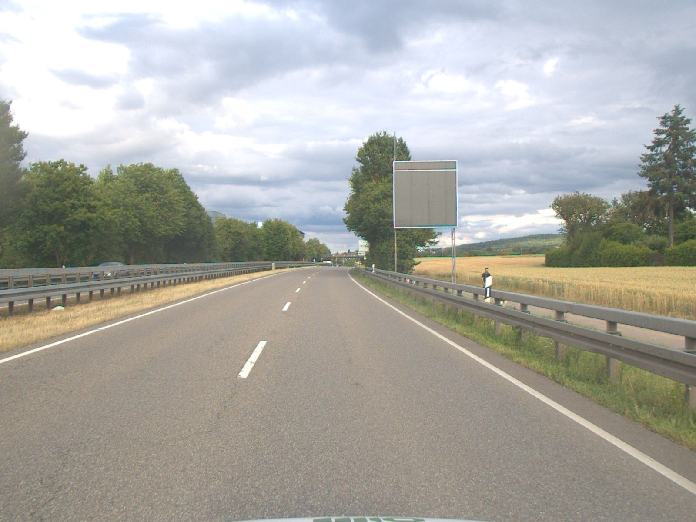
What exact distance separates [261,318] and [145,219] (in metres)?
55.5

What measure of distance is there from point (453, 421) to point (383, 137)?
205ft

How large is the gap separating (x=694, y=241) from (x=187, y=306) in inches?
2283

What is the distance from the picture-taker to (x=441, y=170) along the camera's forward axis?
3970 cm

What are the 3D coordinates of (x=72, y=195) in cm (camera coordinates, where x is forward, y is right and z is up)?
(5792, -2290, 523)

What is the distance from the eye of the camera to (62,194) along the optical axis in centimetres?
5754

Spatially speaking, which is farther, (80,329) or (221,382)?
(80,329)

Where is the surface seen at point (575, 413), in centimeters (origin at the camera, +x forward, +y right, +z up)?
(714, 229, -146)

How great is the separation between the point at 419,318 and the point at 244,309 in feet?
17.9

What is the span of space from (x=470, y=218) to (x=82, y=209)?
113ft

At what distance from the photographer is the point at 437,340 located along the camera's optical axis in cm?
1346

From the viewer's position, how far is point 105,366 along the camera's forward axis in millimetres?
9781

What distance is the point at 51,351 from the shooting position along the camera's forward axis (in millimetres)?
11089

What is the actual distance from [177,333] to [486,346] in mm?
6058

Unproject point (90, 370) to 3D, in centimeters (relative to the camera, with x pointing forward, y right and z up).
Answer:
(924, -341, -139)

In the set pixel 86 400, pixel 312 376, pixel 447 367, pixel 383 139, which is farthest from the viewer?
pixel 383 139

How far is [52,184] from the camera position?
5856 cm

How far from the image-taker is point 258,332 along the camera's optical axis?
14.3 metres

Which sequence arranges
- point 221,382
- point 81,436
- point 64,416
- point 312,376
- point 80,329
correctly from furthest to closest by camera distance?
point 80,329 → point 312,376 → point 221,382 → point 64,416 → point 81,436

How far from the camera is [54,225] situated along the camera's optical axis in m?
58.5

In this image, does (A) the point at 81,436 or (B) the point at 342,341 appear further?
(B) the point at 342,341

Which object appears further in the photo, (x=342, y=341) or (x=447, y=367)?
(x=342, y=341)

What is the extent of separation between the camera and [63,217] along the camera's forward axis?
57677mm
